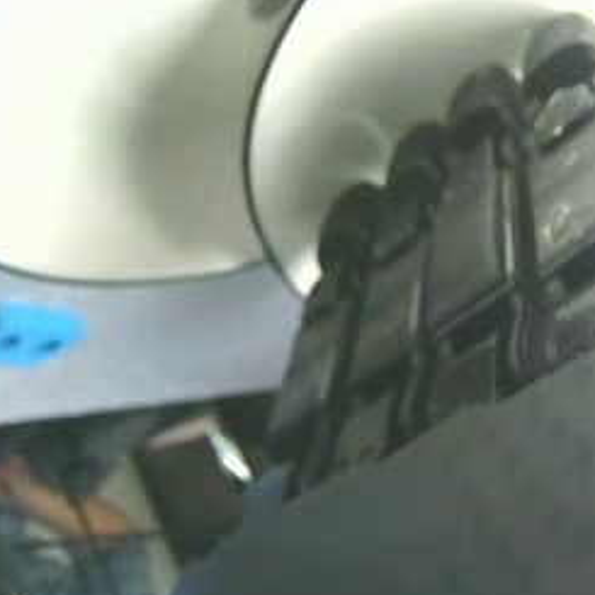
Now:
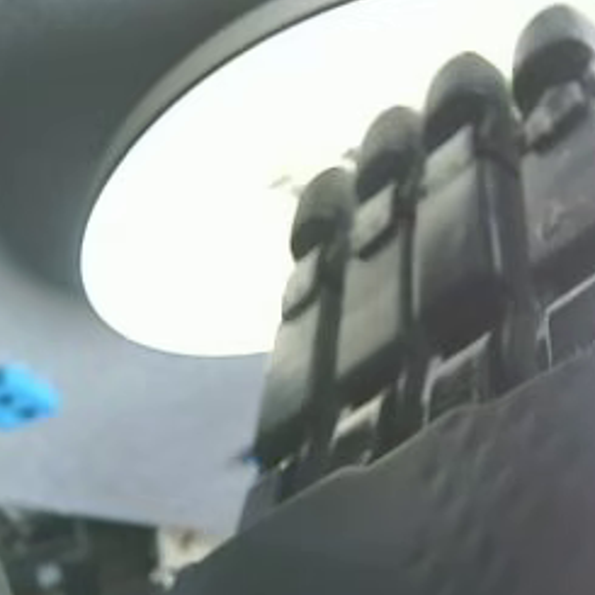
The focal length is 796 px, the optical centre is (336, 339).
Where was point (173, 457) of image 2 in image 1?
[259, 334]
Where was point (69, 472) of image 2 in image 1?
[139, 374]
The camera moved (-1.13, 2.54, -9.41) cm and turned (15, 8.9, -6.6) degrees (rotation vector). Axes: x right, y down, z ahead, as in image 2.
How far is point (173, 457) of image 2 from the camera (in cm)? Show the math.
Same point in image 1: (259, 334)
Lens distortion: small
With the camera's turn undone = (259, 334) rotated by (-15, -8.9, 6.6) degrees = (115, 533)
Shift in y = 533 - 457 = 76 px
Pixels from centre = 533 - 339 = 194 px
Depth = (focal length × move down - pixels from centre × move ahead) / shift = (796 × 2.54 - 194 × (-9.41)) / 76 = (2021.84 - (-1825.54)) / 76 = 3847.38 / 76 = 50.6 cm
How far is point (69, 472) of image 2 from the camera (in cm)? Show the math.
Same point in image 1: (139, 374)
Lens distortion: small
With the camera's turn undone = (139, 374) rotated by (-15, -8.9, 6.6) degrees = (-27, 565)
Shift in x = -27 - 69 = -96 px
Pixels from centre = -27 - 336 = -363 px
Depth = (focal length × move right - pixels from centre × move ahead) / shift = (796 × (-1.13) - (-363) × (-9.41)) / (-96) = (-899.48 - 3415.83) / (-96) = -4315.31 / (-96) = 45.0 cm
